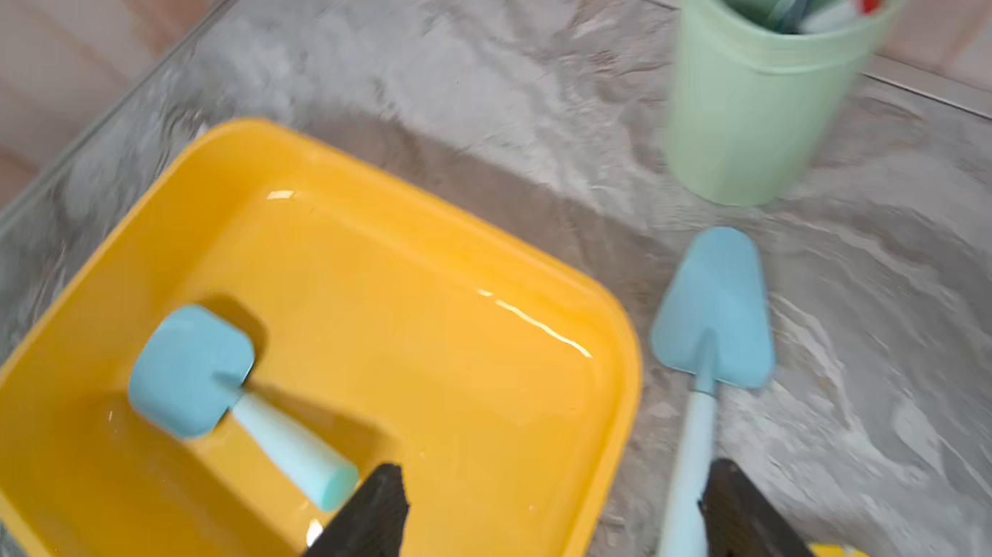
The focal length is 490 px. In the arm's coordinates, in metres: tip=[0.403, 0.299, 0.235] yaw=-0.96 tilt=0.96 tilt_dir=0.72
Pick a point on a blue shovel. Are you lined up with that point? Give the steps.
Blue shovel: pixel (710, 336)
Spot straight below the gripper: (625, 495)
Offset right in the picture: about 0.058 m
Offset up in the picture: about 0.083 m
Picture right, in the arm's axes = (cos(yaw), sin(yaw)) = (cos(-0.96), sin(-0.96)) = (0.574, -0.819)
Picture up, in the arm's axes = (-sin(yaw), cos(yaw)) = (0.819, 0.574)
Move = offset right * picture right + offset up * picture up = 0.058 * (0.574, -0.819) + 0.083 * (0.819, 0.574) = (0.101, 0.000) m
Goal = tip + move = (0.403, 0.299) + (0.101, 0.000) = (0.504, 0.299) m
Distance to move = sqrt(0.101^2 + 0.000^2) = 0.101 m
Lined up (within 0.02 m)? 0.101 >= 0.02, so no
